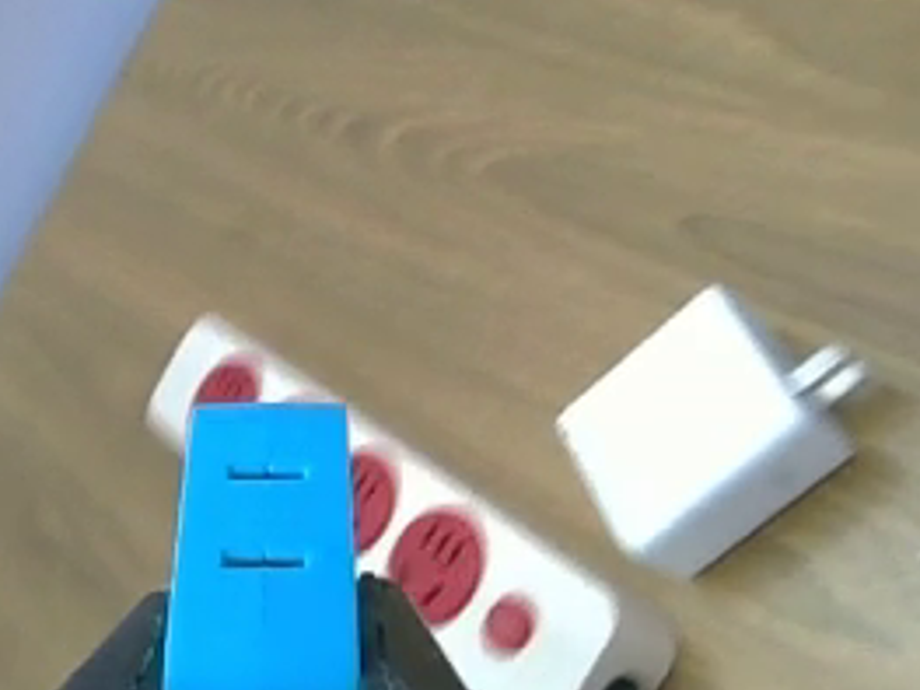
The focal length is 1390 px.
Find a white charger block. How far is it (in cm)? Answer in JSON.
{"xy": [704, 432], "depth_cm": 34.6}
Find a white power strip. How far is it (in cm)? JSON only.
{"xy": [533, 632], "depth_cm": 36.5}
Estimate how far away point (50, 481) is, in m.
0.638
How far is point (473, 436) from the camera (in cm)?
44.9
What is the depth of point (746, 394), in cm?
34.1
